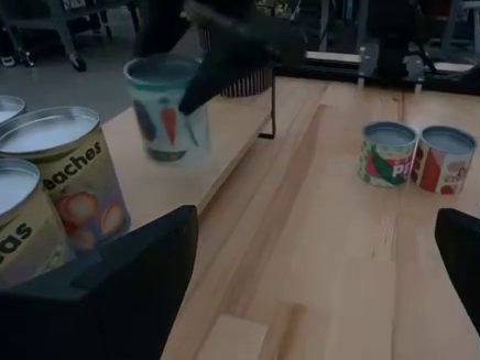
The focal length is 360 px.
In the picture, is moving to the silver-topped can at column 390, row 135 from the centre a move away from or towards the right edge?
Answer: towards
To approach the silver-topped can at column 390, row 135, should a gripper at the image's centre head left or right in the picture?
Answer: right
